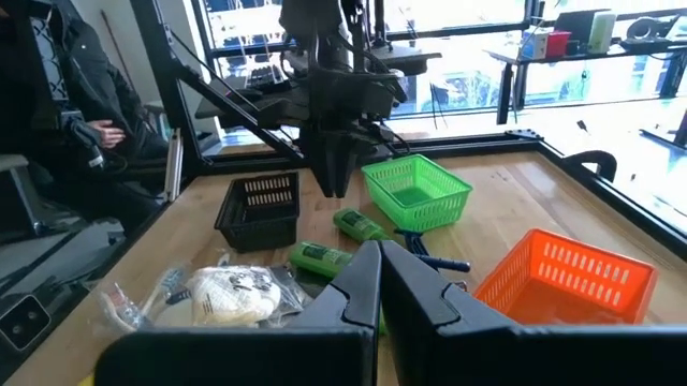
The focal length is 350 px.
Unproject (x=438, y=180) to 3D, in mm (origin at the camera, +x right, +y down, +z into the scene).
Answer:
(139, -17, 548)

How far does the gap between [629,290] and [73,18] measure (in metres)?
1.67

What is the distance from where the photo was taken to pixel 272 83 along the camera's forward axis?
3.666 feet

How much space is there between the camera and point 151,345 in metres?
0.03

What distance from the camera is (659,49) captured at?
2145 millimetres

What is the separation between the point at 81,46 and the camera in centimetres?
121.0

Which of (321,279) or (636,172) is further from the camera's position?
(636,172)

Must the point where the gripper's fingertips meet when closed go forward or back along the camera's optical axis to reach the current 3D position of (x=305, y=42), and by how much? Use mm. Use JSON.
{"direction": "forward", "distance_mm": 245}

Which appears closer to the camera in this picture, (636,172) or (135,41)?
(636,172)

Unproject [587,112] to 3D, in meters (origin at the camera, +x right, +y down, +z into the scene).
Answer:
(2.397, -0.807, 3.475)

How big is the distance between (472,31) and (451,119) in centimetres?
83.9

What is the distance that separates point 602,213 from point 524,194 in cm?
10.8

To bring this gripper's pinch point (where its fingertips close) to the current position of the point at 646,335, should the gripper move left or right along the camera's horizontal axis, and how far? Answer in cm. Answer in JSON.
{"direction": "right", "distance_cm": 1.9}

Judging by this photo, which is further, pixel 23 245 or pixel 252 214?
pixel 23 245

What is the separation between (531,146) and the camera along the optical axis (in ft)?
2.34

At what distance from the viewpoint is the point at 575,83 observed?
11.076 feet

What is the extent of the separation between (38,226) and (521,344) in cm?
288.0

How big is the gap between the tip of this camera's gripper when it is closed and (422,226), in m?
0.38

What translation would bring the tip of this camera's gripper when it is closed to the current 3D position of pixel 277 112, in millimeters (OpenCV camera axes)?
(-85, -99, 242)

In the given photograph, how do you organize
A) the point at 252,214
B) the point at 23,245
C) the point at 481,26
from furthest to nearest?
the point at 481,26 > the point at 23,245 > the point at 252,214

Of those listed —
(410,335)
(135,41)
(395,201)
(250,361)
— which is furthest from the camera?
(135,41)

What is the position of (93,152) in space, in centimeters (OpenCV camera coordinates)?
(-55.4, -8.4, 73.9)

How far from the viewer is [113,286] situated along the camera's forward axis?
1.209 feet

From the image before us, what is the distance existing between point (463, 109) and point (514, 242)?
3.38 meters

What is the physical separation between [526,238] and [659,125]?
374.5cm

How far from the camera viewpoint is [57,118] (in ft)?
2.24

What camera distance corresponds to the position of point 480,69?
3.40 meters
